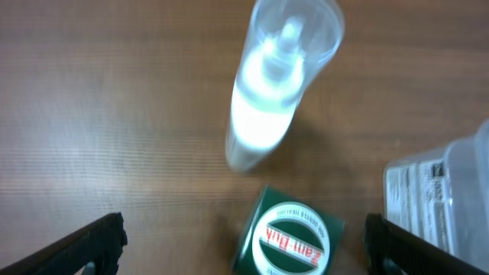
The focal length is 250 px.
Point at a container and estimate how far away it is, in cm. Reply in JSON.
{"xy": [435, 180], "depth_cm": 15.8}
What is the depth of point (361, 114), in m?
0.232
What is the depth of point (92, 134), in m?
0.199
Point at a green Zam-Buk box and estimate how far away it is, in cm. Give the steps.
Location: (289, 241)
Opposite edges: (246, 227), (331, 262)
Size in the image = sqrt((331 - 246)**2 + (262 - 227)**2) = 92 px
Real size ~ 6.4 cm
Depth = focal length * real size / size in the image = 250 * 6.4 / 92 = 17.4 cm
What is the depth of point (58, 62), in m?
0.212
